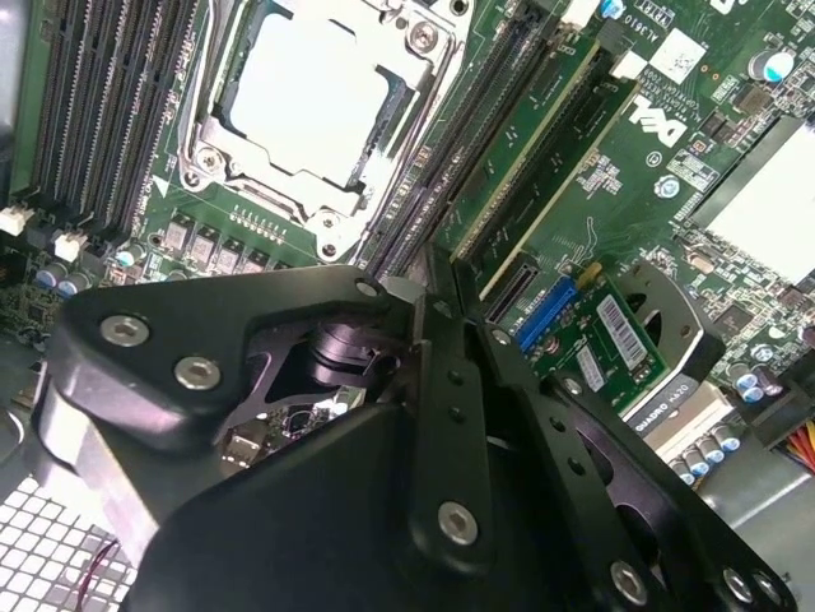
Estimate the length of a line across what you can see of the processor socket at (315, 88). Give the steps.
Real size ≈ 6.8 cm
Edge pixels: (224, 40), (416, 142)
Size in pixels = √((416 - 224)² + (142 - 40)²) = 217 px
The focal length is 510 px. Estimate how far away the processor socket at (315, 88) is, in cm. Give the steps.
Distance = focal length × real size / size in pixels = 510 × 6.8 / 217 = 16.0 cm
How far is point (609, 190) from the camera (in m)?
0.178
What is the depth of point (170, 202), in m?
0.190
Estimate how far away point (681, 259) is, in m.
0.190
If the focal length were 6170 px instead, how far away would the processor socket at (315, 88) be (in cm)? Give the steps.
Distance = focal length × real size / size in pixels = 6170 × 6.8 / 217 = 193.3 cm
